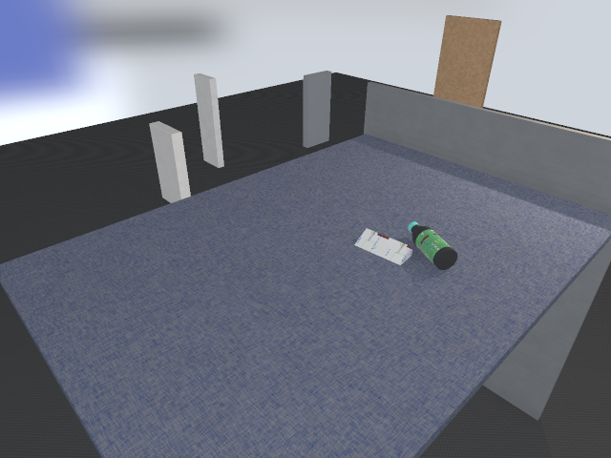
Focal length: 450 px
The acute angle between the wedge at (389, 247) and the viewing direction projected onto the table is 50 degrees.
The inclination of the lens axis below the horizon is 32 degrees.
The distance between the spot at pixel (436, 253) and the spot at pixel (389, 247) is 5in.
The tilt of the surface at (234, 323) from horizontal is 0 degrees.
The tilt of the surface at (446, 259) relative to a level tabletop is 90 degrees.
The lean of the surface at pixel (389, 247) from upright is 64 degrees.
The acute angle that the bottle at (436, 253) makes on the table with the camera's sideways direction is 72 degrees.
